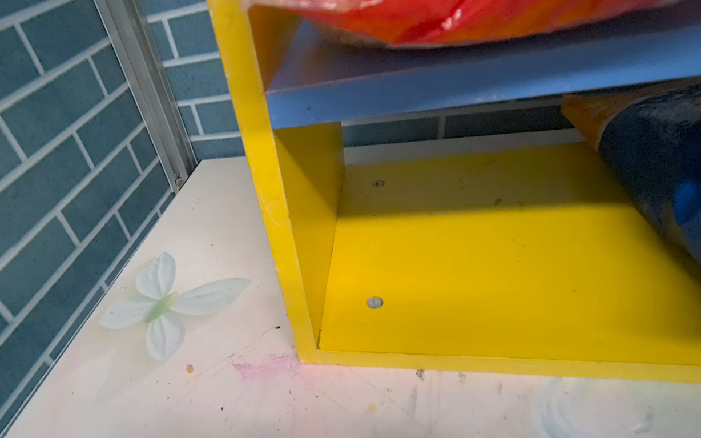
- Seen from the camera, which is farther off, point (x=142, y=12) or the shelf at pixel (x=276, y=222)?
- It would be point (x=142, y=12).
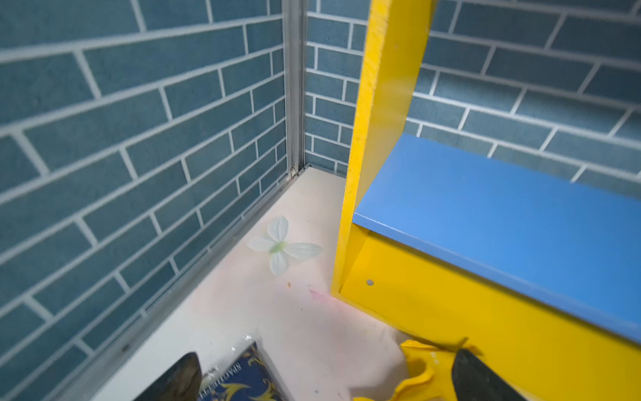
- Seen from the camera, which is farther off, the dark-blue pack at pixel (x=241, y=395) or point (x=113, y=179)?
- It would be point (x=113, y=179).
